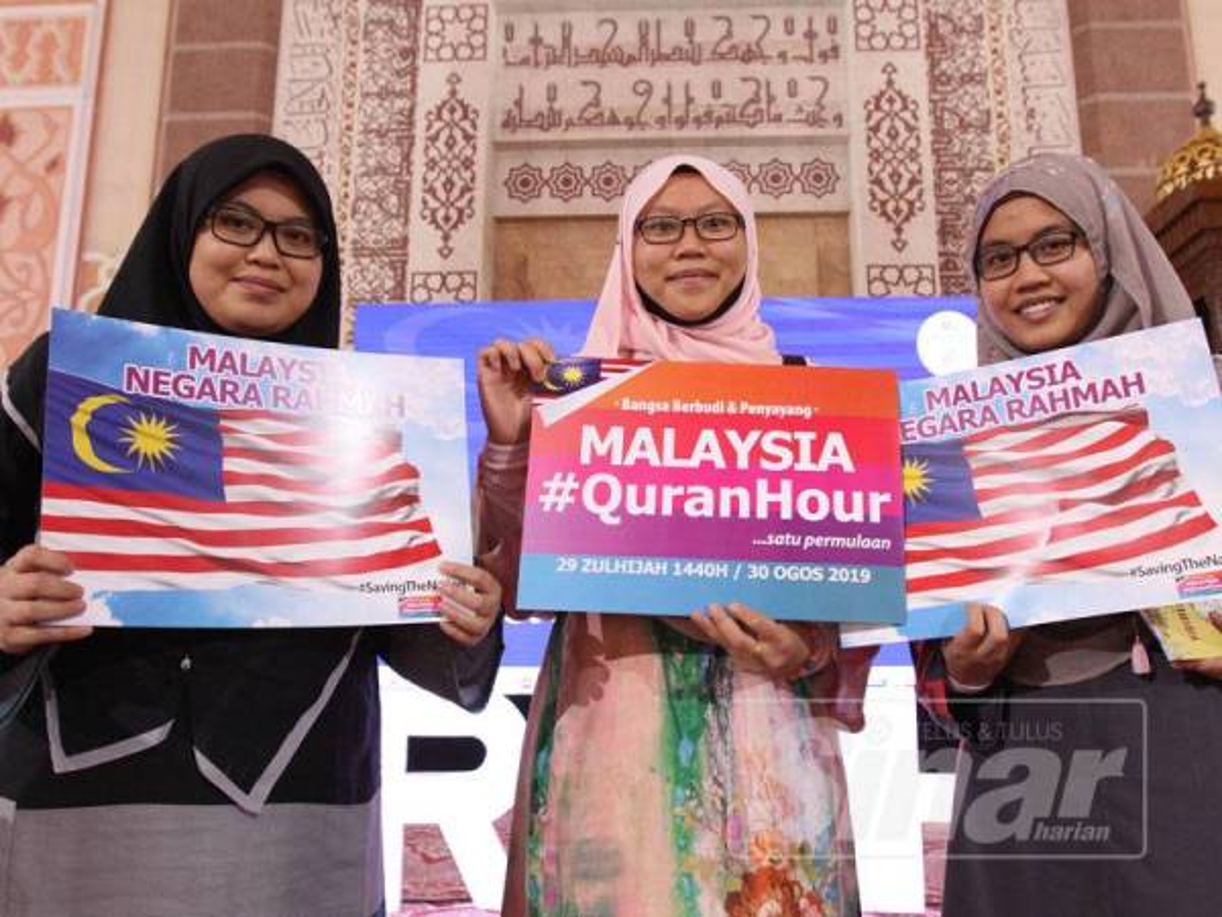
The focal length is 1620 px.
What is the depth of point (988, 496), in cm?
174.9
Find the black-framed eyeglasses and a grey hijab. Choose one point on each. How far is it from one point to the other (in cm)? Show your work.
Black-framed eyeglasses: pixel (259, 227), depth ≈ 180.5 cm
Grey hijab: pixel (1123, 312), depth ≈ 180.8 cm
Difference across the image ≈ 97.0 cm
Depth difference = 180.8 − 180.5 = 0.3 cm
Distance = √(difference across the image² + depth difference²) = √(97.0² + 0.3²) = 97.0 cm
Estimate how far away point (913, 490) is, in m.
1.758
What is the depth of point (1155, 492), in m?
1.714
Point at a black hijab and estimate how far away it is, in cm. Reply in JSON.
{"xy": [180, 225], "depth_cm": 181.0}
